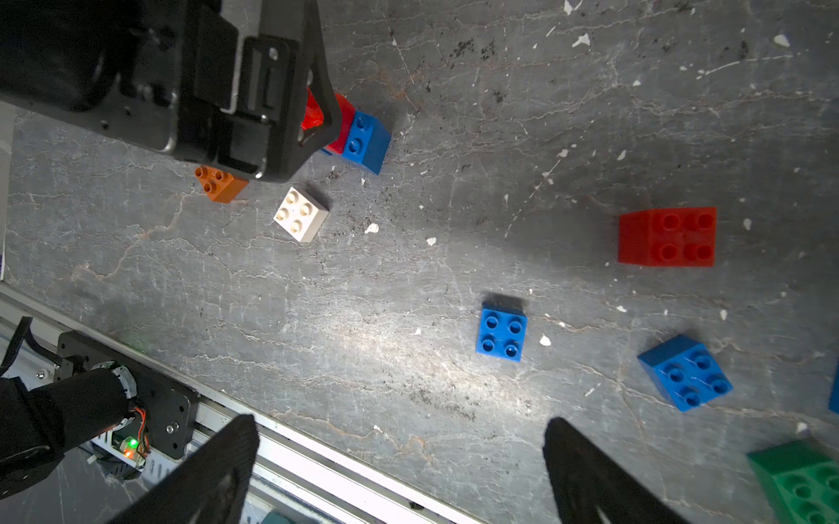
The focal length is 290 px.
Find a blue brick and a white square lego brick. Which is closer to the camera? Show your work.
Blue brick: at (683, 370), depth ~ 18.6 cm
White square lego brick: at (301, 215), depth ~ 24.3 cm
Depths: 18.6 < 24.3
Answer: blue brick
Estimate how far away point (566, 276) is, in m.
0.218
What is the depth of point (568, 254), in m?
0.217
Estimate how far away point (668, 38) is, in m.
0.196
